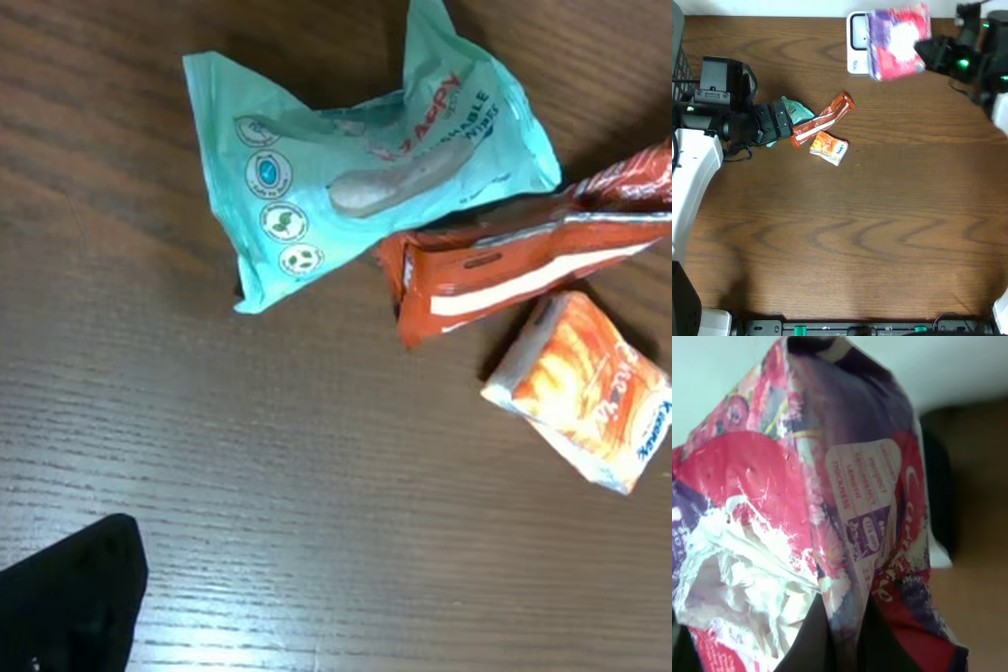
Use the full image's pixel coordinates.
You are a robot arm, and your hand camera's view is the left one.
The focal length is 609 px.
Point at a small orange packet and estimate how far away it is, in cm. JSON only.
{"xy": [590, 389], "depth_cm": 22.6}
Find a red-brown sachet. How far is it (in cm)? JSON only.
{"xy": [552, 243], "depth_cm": 21.9}
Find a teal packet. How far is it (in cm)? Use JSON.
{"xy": [369, 159], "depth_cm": 18.7}
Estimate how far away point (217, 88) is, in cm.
16.9
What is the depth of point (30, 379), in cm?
19.7
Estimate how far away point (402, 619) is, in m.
0.25
